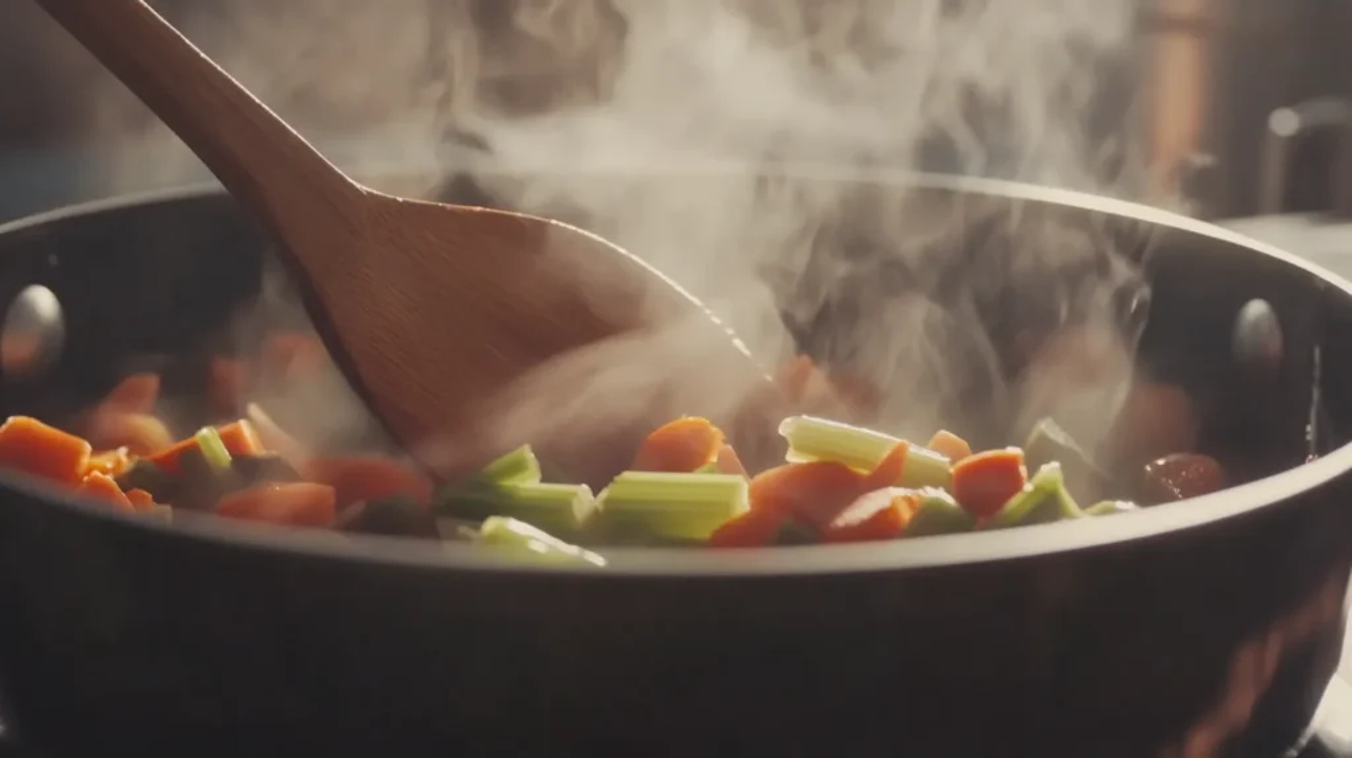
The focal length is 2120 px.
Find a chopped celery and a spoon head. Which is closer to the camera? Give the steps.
Chopped celery: pixel (861, 450), depth ≈ 37.6 cm
Spoon head: pixel (520, 340), depth ≈ 41.6 cm
Depths: 37.6 < 41.6
Closer to the camera: chopped celery
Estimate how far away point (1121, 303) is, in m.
0.43
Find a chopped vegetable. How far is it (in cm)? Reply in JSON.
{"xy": [527, 506], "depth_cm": 36.0}
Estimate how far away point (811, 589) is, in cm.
27.2
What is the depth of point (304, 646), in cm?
27.7
